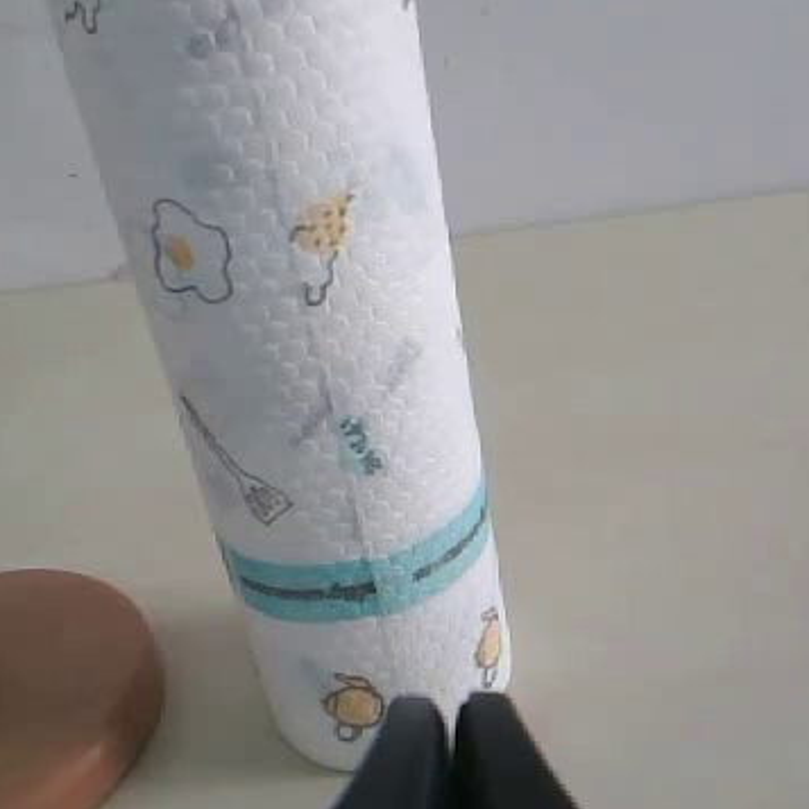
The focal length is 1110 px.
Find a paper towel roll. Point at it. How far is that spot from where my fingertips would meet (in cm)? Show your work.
Where the fingertips would meet: at (453, 772), depth ≈ 12.0 cm
Paper towel roll: at (252, 109), depth ≈ 23.5 cm
Ahead = object depth − fingertip depth = 23.5 − 12.0 = 11.5 cm
Right of the fingertips ≈ -4.3 cm
Down from the fingertips ≈ -10.9 cm
Straight-line distance = √(ahead² + right² + down²) = √(11.5² + (-4.3)² + (-10.9)²) = 16.4 cm
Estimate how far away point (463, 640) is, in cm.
33.3
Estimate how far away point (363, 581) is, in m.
0.305
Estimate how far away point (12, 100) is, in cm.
64.0
